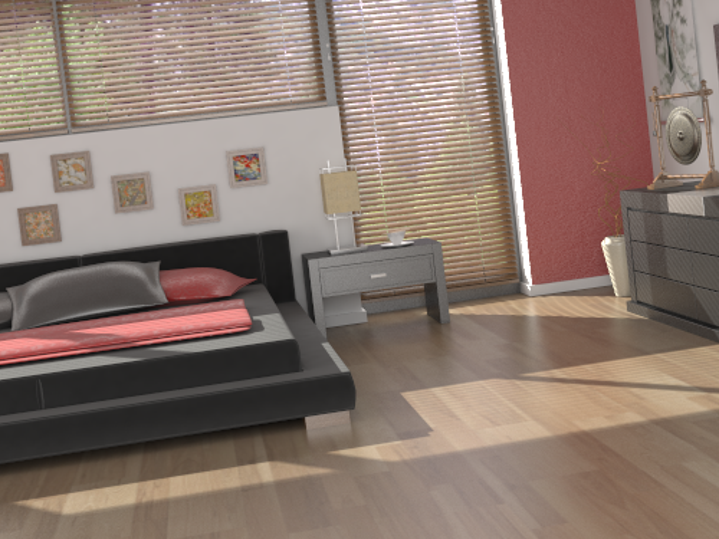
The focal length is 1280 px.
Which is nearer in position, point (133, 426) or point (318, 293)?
point (133, 426)

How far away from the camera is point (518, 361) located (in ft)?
17.7

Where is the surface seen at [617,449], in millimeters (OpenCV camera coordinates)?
(773, 537, 3822)

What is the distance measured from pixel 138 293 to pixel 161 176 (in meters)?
0.98

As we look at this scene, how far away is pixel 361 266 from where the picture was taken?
660 cm

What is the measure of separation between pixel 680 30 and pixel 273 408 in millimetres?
3325

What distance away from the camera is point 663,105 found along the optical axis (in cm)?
697

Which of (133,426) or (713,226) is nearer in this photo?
(133,426)

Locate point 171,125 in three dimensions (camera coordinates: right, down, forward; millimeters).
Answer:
(-1001, -771, 6850)

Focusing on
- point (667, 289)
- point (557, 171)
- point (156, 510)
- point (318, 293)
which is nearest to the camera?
point (156, 510)

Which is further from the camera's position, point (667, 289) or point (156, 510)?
point (667, 289)

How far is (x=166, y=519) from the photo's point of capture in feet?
12.2

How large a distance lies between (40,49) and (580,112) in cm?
303

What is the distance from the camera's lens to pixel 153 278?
627 centimetres

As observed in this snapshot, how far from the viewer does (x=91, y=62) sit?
7097 millimetres

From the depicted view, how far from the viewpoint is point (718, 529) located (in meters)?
3.01

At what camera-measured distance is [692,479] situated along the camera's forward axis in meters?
3.43

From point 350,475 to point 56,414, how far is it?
45.6 inches

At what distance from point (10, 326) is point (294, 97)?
2053mm

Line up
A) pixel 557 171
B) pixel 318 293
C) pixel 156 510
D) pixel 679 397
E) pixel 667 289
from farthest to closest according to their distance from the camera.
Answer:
1. pixel 557 171
2. pixel 318 293
3. pixel 667 289
4. pixel 679 397
5. pixel 156 510

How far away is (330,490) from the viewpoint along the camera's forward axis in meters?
3.78

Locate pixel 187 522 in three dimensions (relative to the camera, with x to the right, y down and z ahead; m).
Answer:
(-0.48, 0.70, 3.65)

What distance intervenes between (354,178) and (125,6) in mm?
1655
